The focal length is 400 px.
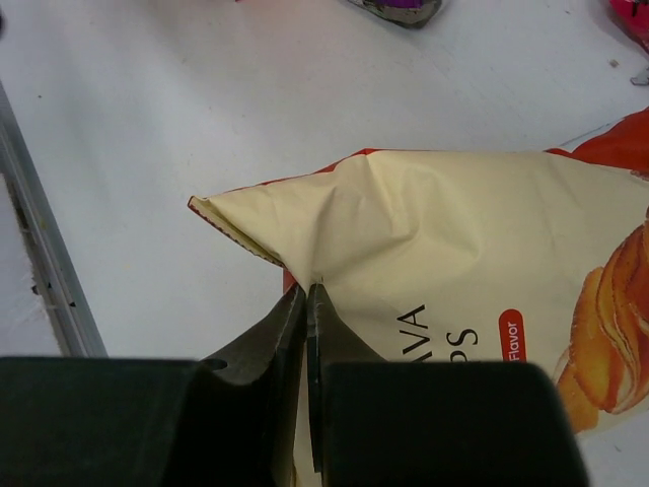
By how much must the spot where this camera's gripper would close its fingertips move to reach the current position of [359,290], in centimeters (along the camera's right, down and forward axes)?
(2.0, 0.0, 0.7)

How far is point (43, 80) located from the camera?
44.8cm

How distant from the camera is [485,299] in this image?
0.534 ft

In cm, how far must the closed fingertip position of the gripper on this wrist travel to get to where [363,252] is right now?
2.6

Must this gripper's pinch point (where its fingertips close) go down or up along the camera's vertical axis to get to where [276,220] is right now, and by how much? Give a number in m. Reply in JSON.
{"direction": "up", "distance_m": 0.027}

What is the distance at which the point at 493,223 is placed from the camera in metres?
0.161

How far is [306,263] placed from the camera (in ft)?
0.445

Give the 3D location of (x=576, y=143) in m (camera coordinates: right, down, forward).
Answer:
(0.185, -0.078, 0.289)

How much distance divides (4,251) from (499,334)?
481 mm

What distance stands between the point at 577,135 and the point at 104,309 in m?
0.426

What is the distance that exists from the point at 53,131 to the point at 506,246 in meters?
0.476

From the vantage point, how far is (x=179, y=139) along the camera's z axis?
38.3 centimetres

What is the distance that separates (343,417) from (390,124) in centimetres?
32.5

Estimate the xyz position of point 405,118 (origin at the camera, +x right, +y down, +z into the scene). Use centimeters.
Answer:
(6.6, -10.8, 32.7)

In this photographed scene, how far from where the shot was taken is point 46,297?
1.284 feet

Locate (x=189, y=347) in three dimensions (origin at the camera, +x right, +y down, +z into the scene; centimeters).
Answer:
(-11.7, 8.4, 34.1)

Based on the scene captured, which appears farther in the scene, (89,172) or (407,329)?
(89,172)

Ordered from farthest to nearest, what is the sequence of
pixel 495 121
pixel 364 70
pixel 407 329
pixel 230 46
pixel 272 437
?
pixel 230 46 → pixel 364 70 → pixel 495 121 → pixel 407 329 → pixel 272 437

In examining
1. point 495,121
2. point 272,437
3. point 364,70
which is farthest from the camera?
point 364,70

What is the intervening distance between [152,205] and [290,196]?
281mm

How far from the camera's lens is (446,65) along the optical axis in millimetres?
326

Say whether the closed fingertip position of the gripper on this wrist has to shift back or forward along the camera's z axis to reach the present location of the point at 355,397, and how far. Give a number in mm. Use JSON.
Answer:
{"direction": "back", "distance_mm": 117}

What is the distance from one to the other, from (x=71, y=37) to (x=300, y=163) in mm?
334

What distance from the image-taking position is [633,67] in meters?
0.288

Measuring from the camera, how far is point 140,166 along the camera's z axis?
1.279 ft

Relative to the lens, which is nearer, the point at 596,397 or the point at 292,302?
the point at 292,302

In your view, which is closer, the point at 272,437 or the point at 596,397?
the point at 272,437
